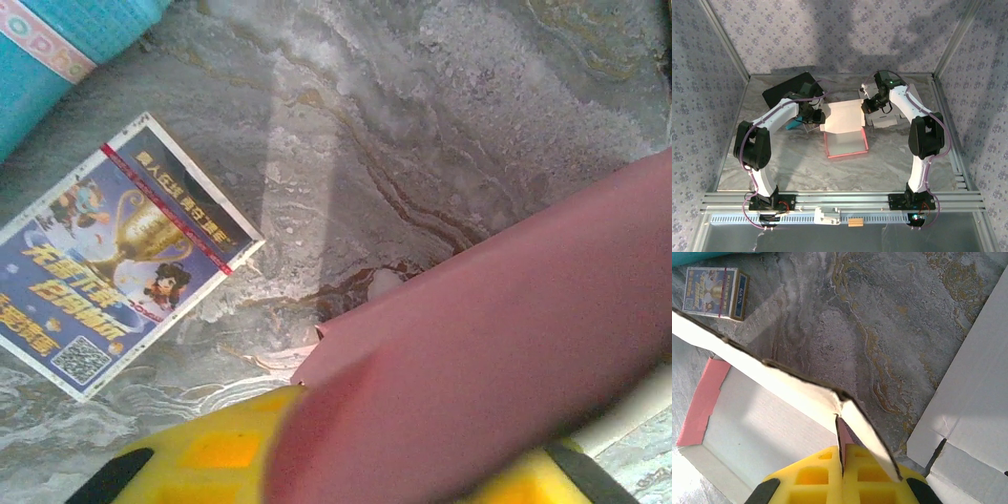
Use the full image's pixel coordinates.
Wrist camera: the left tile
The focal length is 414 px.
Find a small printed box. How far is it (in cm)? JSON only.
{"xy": [116, 253], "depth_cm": 14.0}
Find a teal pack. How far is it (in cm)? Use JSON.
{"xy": [63, 36], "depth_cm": 11.1}
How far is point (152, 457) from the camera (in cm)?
6.2
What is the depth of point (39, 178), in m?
0.145
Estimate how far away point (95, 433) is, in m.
0.168
